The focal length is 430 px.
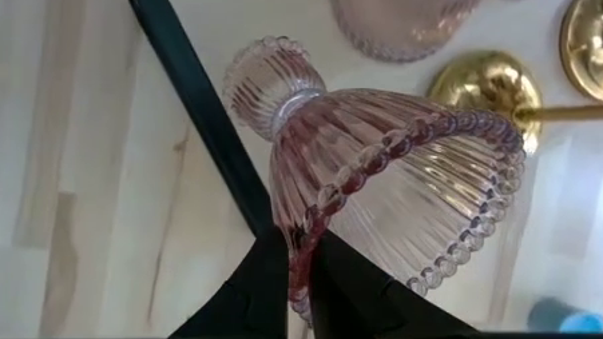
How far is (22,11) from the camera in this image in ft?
0.994

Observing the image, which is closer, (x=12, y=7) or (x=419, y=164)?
(x=419, y=164)

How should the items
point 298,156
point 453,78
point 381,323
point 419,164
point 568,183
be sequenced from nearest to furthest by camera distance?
point 381,323
point 298,156
point 419,164
point 453,78
point 568,183

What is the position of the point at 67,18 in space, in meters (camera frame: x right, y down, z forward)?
(-0.175, -0.114, 0.312)

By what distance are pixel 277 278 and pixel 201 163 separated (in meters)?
0.280

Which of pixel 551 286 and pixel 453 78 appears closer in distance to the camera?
pixel 453 78

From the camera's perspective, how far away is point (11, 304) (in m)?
0.312

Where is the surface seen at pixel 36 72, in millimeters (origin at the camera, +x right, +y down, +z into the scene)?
(-197, -72, 308)

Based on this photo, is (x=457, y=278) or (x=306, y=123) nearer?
(x=306, y=123)

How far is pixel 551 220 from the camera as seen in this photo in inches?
17.23

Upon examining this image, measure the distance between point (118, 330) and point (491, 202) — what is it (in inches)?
12.13

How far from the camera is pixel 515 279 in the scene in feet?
1.413

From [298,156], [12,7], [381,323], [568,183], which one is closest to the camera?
[381,323]

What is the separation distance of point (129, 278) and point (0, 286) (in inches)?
3.74

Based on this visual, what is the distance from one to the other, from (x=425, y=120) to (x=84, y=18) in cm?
30.3

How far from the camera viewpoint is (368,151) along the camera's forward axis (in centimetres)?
9.8

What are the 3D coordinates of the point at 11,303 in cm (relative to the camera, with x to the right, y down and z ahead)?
(-22.2, 10.3, 31.2)

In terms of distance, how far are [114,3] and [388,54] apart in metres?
0.224

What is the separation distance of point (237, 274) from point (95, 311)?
0.308m

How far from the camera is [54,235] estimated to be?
0.318 m

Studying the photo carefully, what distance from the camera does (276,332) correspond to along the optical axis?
0.060 metres

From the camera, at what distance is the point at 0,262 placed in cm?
30.9

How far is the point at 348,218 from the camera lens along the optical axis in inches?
5.71
